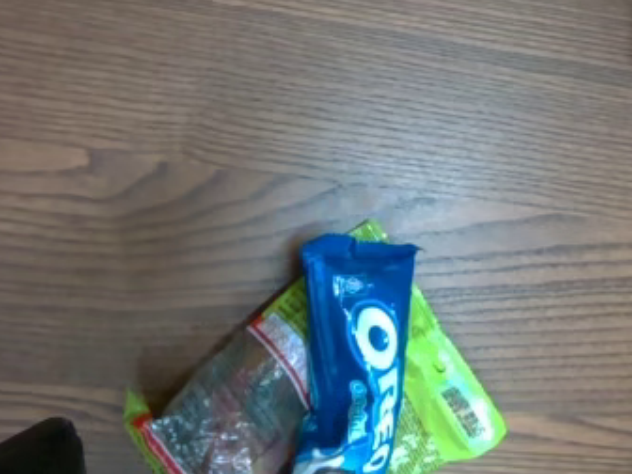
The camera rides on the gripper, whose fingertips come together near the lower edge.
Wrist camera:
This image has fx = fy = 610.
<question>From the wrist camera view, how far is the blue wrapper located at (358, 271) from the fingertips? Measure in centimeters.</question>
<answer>about 19.4 centimetres</answer>
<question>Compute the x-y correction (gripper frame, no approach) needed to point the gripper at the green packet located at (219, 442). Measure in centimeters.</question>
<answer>left: 8.5 centimetres / down: 14.5 centimetres</answer>
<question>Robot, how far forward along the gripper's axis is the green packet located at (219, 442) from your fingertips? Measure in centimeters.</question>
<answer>about 14.9 centimetres</answer>
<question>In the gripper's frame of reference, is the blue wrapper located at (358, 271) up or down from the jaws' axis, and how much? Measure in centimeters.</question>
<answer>down: 6.8 centimetres</answer>
